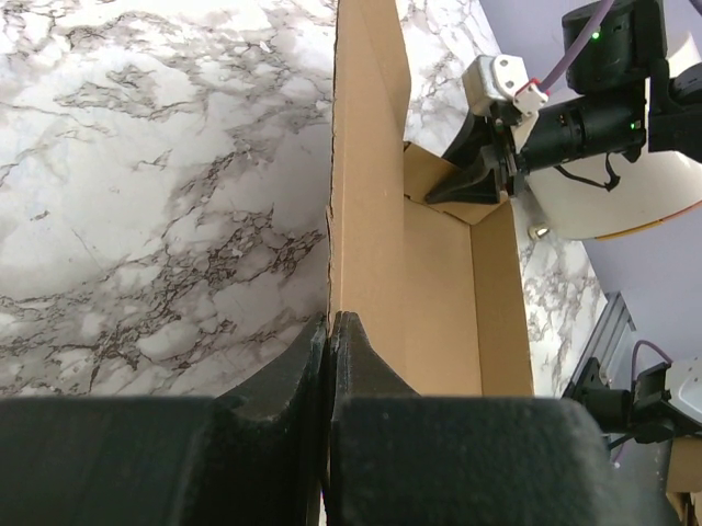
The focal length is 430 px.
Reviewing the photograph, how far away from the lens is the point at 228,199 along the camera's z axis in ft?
1.126

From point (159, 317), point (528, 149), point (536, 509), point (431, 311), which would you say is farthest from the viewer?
point (431, 311)

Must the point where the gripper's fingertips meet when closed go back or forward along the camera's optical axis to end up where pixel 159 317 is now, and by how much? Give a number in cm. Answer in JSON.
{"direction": "forward", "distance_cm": 14.1}

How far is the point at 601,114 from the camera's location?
369 mm

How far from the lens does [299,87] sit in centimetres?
41.9

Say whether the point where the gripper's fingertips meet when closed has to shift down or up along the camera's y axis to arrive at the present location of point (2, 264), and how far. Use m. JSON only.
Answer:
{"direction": "up", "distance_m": 0.021}

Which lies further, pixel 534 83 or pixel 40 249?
pixel 534 83

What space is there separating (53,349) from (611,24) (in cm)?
45.6

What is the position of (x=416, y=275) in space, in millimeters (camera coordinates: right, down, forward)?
(66, 7, 463)

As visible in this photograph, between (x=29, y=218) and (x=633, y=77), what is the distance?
451mm

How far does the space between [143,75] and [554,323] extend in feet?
2.041

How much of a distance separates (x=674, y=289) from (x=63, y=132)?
3.090 feet

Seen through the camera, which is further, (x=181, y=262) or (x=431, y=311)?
(x=431, y=311)

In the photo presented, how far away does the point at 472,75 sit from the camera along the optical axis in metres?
0.340

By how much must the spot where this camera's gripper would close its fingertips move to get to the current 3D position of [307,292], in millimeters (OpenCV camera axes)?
(-34, 2, 225)

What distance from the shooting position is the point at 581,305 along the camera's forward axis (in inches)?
29.23

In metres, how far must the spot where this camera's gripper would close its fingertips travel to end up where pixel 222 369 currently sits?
0.192

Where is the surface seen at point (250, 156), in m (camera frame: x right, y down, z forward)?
(-0.089, -0.096, 0.365)

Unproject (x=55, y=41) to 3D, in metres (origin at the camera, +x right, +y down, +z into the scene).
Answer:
(-0.200, -0.152, 0.284)

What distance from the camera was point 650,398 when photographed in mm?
556

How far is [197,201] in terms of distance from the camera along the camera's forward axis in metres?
0.326

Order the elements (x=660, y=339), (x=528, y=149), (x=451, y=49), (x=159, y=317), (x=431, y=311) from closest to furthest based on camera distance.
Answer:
1. (x=159, y=317)
2. (x=528, y=149)
3. (x=431, y=311)
4. (x=451, y=49)
5. (x=660, y=339)

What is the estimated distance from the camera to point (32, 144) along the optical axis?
0.263m

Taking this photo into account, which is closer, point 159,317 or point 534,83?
point 159,317

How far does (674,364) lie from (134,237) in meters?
0.650

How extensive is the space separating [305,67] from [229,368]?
0.302 m

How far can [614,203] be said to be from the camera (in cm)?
54.0
